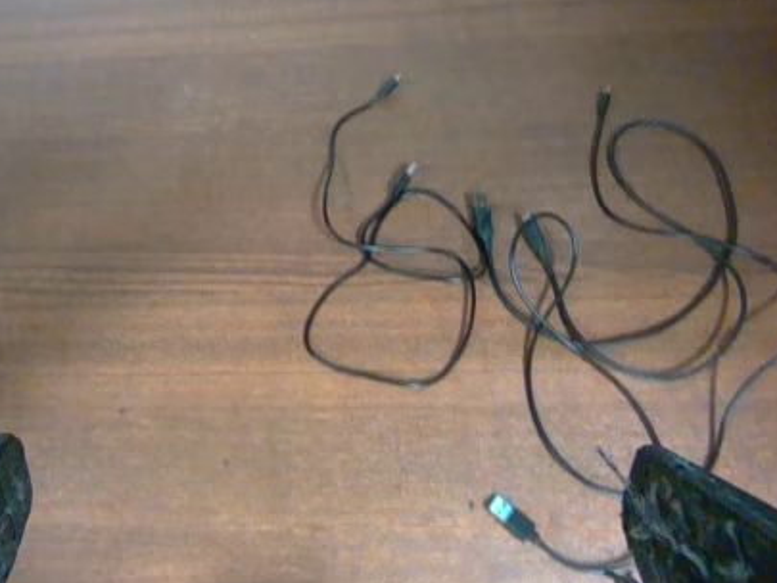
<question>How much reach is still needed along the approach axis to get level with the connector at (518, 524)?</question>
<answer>0.225 metres</answer>
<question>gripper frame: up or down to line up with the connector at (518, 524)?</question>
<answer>Down</answer>
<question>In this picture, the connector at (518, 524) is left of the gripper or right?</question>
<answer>Right</answer>
